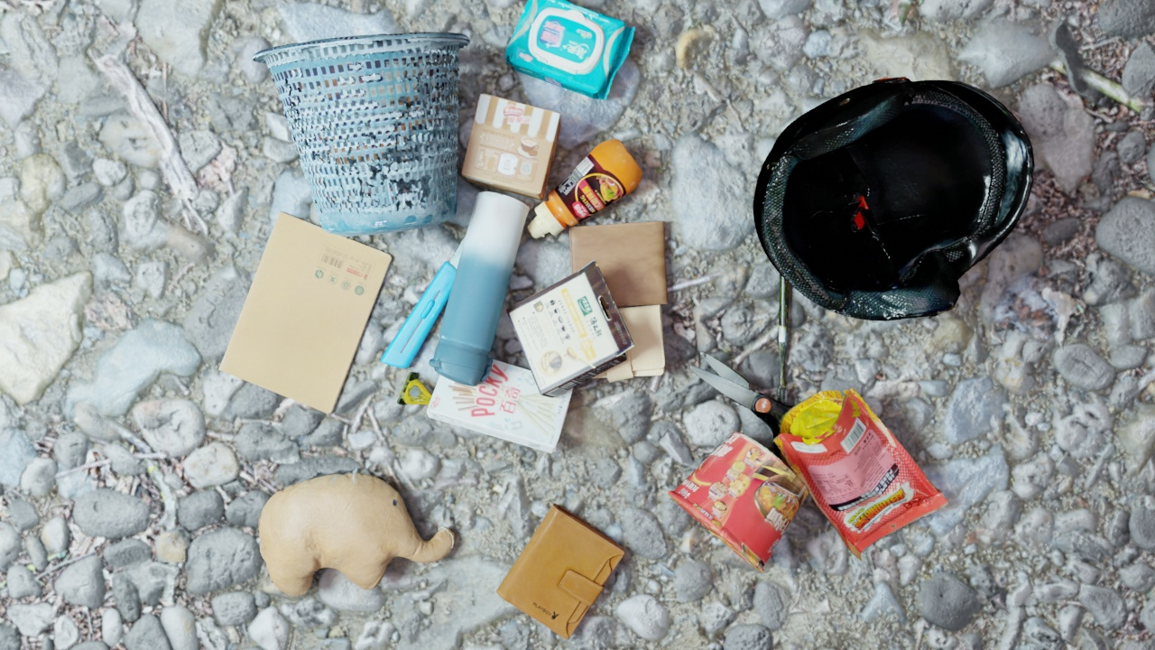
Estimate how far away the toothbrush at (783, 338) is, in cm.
99.4
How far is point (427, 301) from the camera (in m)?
0.99
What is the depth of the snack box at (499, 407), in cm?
97.9
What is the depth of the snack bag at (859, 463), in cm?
96.3
